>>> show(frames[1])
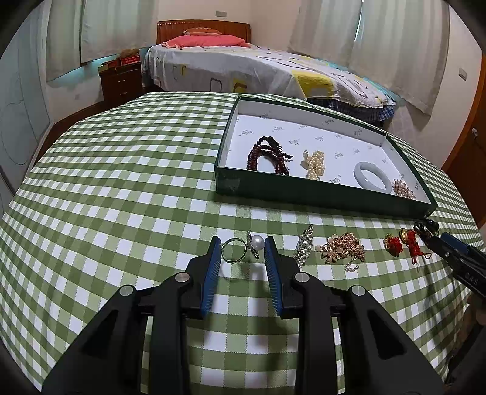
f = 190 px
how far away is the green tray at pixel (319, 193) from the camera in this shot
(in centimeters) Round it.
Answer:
17 cm
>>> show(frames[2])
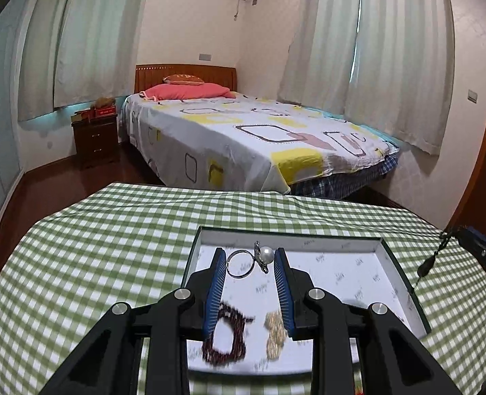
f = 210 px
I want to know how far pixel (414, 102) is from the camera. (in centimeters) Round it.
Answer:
106 cm
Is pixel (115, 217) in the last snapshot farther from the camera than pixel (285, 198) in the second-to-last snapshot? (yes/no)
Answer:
Yes
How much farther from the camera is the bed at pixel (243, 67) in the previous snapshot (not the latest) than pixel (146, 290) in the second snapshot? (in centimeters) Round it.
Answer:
33 cm
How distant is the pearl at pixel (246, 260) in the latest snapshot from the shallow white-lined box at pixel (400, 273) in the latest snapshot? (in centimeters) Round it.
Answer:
26 cm
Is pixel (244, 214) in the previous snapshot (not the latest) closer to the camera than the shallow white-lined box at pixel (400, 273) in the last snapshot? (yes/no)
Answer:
Yes
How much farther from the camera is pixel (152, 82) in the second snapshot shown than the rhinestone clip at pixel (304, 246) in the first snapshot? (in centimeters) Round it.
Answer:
176 cm
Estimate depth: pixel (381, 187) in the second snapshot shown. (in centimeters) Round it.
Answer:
154 cm
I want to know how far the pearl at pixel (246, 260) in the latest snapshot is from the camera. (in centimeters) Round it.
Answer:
31 cm
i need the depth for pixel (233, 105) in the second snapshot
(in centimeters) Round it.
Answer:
143 cm
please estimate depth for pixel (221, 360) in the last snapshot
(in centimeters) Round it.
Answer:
17 cm
